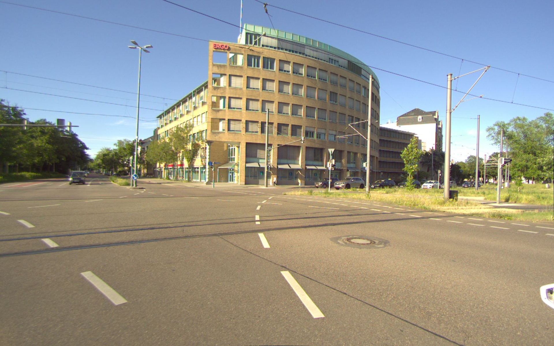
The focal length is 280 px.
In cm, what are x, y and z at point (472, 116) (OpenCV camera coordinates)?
(2952, -859, 4346)

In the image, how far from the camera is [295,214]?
10275mm

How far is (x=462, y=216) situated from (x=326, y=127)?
4399cm

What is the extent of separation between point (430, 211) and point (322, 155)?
41.6m

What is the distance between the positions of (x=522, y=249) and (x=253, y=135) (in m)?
43.2

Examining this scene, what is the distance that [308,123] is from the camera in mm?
51537

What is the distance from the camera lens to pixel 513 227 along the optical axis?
345 inches

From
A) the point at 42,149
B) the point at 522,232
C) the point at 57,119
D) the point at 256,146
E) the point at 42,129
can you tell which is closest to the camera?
the point at 522,232

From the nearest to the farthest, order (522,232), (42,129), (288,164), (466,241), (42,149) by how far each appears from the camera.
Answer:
(466,241)
(522,232)
(288,164)
(42,149)
(42,129)

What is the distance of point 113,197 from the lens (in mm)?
15329

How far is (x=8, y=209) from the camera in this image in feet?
31.4

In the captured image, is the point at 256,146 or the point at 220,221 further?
the point at 256,146

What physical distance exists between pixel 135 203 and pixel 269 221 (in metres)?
7.18

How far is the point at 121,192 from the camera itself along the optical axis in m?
19.5

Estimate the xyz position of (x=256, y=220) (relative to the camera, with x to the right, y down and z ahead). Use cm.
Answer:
(-68, 136, 877)

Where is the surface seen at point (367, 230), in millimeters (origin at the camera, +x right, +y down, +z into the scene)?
(2369, 1440, 7644)

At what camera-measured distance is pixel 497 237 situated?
283 inches

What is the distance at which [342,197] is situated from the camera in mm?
18411

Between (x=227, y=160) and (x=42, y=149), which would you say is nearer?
(x=227, y=160)

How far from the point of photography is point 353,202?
15.2m

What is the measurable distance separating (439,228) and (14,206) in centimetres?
1456

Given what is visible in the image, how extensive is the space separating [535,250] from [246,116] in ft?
144

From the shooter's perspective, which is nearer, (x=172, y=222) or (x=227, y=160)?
(x=172, y=222)
